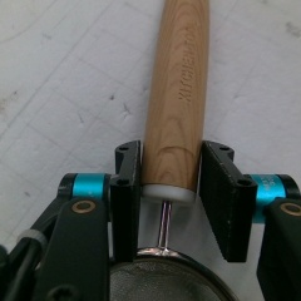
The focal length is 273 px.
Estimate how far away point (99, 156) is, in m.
0.117
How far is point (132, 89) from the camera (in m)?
0.125
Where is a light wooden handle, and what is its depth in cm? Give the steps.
Pixel: (177, 94)
Edge pixels: (149, 96), (204, 103)
Span in the image = √((204 - 149)² + (103 - 96)²) = 55 px
Real span ≈ 1.9 cm
Depth = focal length × real span / span in the image = 273 × 1.9 / 55 = 9.4 cm
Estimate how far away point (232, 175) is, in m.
0.072
